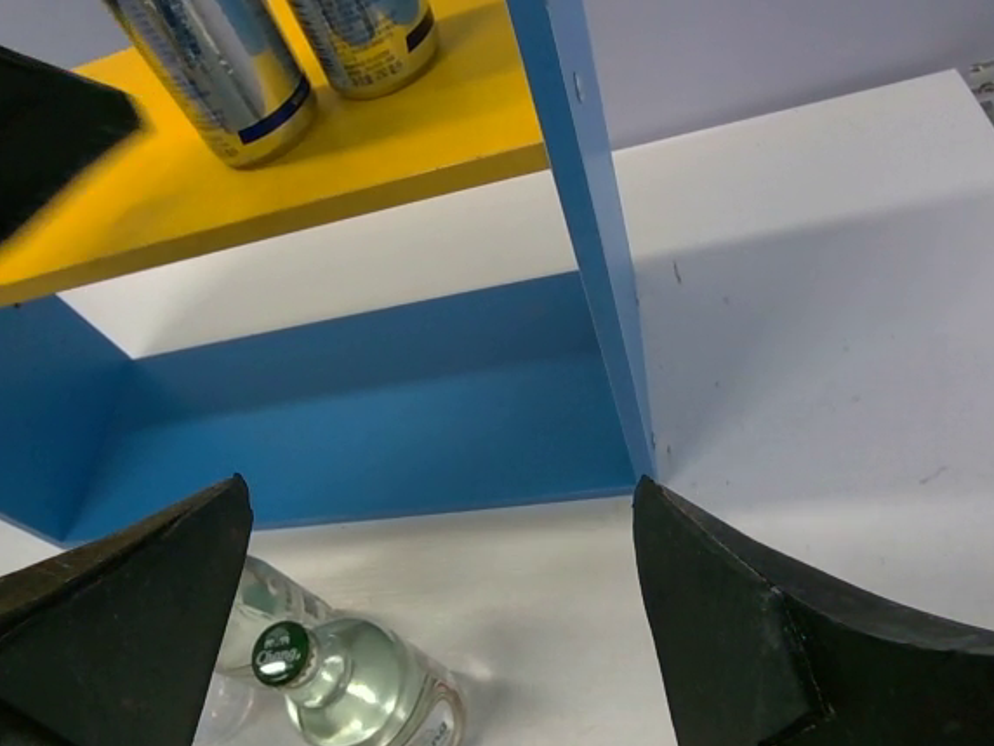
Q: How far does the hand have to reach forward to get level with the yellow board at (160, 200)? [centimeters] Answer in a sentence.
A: To be level with the yellow board at (160, 200), the gripper must still advance 18.2 centimeters.
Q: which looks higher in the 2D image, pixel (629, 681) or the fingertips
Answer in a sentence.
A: The fingertips are higher in the 2D image.
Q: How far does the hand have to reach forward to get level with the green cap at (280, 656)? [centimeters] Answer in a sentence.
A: To be level with the green cap at (280, 656), the gripper must still advance 2.1 centimeters.
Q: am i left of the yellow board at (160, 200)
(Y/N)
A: N
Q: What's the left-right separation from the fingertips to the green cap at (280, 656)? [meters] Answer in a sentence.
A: For the fingers to line up with the green cap at (280, 656), the hand should shift 0.070 meters left.
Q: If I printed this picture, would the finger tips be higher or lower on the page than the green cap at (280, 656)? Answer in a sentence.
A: The finger tips are higher in the picture.
